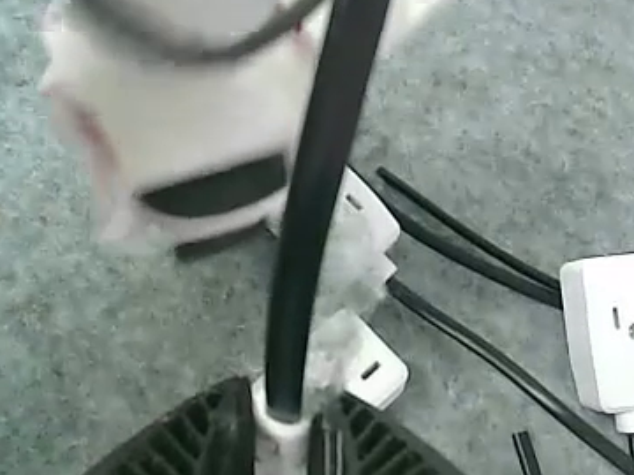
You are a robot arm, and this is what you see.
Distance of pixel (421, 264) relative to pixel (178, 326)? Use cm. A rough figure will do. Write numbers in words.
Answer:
eight centimetres
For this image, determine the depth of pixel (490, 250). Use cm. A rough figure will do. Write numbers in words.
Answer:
twenty-eight centimetres
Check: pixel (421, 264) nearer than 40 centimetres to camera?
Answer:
yes
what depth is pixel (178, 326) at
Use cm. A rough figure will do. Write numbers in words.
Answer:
twenty-five centimetres
